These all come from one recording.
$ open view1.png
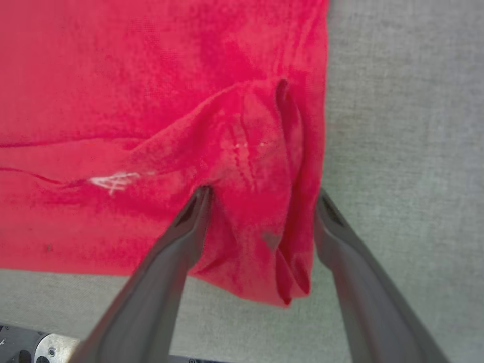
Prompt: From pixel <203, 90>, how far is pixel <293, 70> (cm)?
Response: approximately 3.7 cm

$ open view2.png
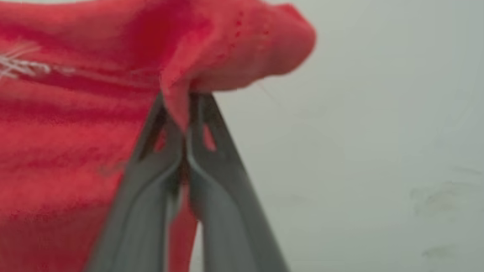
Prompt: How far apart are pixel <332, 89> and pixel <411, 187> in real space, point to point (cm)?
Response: approximately 19.1 cm

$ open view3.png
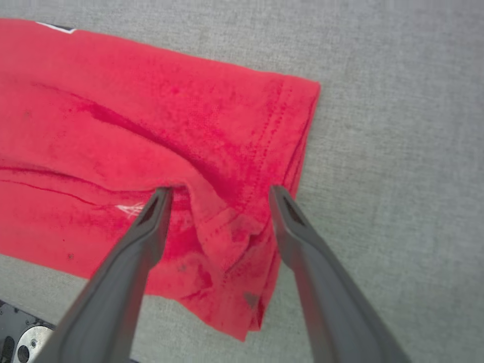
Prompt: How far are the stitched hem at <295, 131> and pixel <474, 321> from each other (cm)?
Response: approximately 13.0 cm

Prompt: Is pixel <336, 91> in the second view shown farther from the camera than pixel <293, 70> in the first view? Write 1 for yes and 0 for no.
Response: 1

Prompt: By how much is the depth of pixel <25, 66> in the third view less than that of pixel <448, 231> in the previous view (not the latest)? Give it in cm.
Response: 53.2 cm

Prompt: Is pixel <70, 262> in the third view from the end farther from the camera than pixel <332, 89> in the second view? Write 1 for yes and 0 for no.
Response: 0

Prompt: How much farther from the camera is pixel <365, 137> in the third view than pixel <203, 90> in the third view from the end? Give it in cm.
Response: 3.1 cm

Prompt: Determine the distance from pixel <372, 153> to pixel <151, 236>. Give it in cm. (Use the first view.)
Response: approximately 10.1 cm

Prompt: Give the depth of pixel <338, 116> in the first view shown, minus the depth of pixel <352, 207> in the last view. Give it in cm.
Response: -3.3 cm

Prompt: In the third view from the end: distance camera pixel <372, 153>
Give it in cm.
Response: approximately 9.8 cm

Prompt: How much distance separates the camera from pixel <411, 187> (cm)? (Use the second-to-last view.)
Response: approximately 63.7 cm

